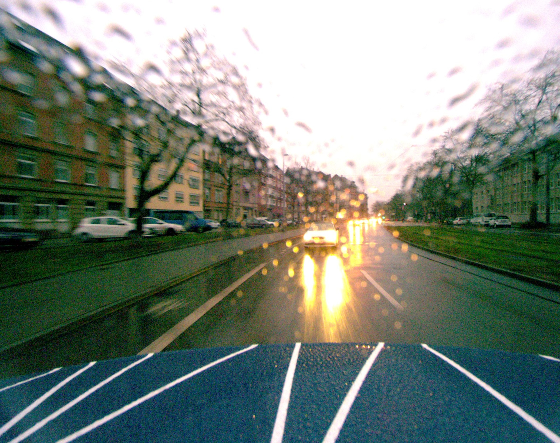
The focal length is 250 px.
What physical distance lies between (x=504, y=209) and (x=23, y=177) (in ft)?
233

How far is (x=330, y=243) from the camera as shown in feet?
43.1

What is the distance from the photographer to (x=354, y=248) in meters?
13.1

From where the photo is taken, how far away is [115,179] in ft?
92.7

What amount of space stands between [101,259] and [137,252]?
165 cm

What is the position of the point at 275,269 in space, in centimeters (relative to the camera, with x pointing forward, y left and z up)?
(871, 10, -167)

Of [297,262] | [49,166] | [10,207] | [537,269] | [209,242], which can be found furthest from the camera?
[10,207]

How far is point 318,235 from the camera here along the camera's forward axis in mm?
13422

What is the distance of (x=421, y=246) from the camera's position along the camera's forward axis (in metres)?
11.5

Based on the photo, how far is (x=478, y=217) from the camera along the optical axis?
33.8m

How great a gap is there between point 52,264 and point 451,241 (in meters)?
17.3

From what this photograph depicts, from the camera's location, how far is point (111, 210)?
91.9 feet

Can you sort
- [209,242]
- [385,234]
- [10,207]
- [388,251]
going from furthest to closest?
[10,207]
[385,234]
[209,242]
[388,251]

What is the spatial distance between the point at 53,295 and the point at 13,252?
708cm

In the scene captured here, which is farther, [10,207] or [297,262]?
[10,207]

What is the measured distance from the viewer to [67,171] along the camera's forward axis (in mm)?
24101

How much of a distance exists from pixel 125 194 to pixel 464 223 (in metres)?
52.3

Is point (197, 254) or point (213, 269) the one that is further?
point (197, 254)

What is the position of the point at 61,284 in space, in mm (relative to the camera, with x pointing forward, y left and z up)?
(6616, 5404, -1576)

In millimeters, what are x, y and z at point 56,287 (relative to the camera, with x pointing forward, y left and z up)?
(6304, 5261, -1569)

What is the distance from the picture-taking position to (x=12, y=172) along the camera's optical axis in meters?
20.6

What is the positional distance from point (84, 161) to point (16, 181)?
5.41m

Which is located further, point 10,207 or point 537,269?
point 10,207
